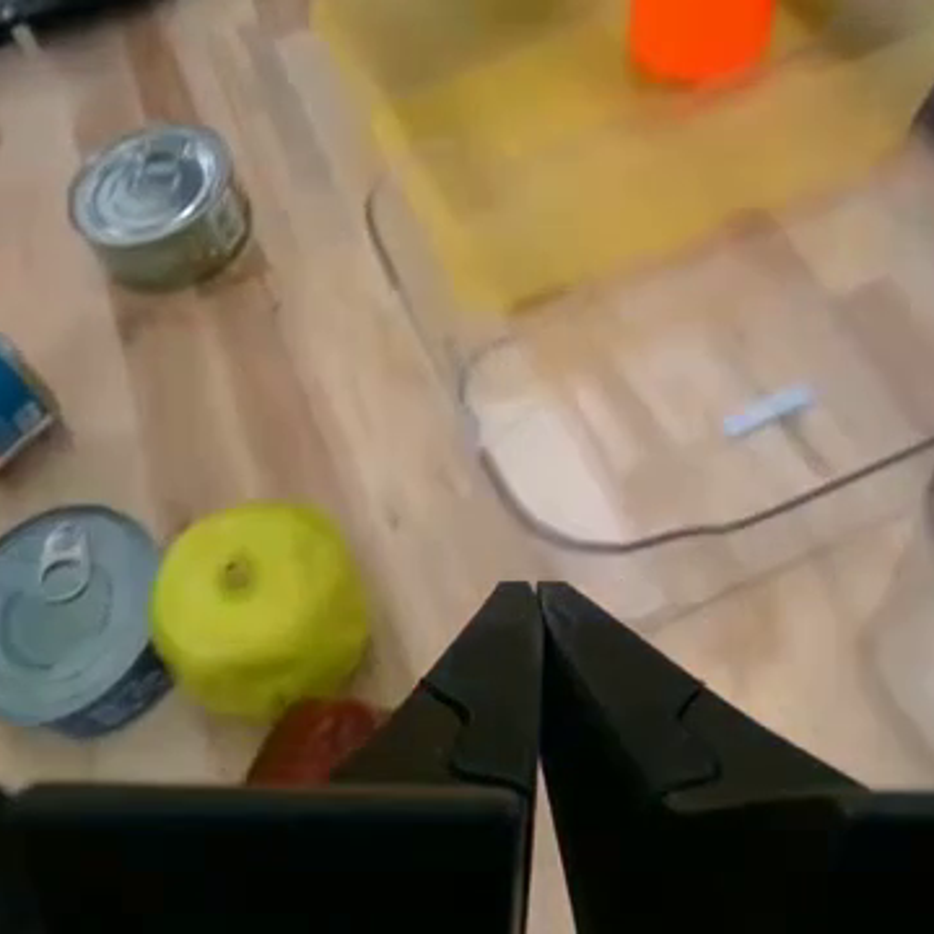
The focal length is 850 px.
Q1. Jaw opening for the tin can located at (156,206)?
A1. 7.5 centimeters

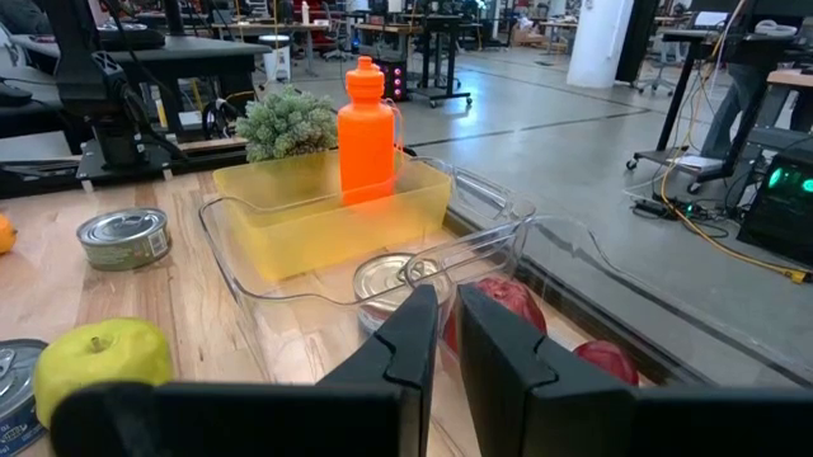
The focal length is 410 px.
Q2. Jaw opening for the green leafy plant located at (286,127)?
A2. 8.8 centimeters

